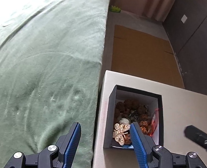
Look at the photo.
the surface at [177, 162] distance from lens (centimeters) = 5.9
the black box @ [160, 114]/the green bed @ [25, 55] farther from lens = green bed
the white table @ [182, 114] vs the surface at [196, 70] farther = surface at [196, 70]
